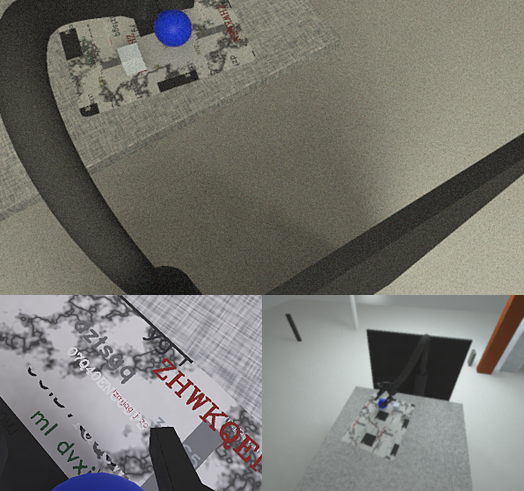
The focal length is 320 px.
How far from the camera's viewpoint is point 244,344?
230 millimetres

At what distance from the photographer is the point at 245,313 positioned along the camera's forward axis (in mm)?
238

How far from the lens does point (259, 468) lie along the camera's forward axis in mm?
205

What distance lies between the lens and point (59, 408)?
0.19 m

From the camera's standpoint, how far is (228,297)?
0.787 feet

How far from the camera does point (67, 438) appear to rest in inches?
7.46

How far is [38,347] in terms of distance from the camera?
20.3 cm

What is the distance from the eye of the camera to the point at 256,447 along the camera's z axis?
0.684 ft

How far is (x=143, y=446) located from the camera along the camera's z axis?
19.6 cm
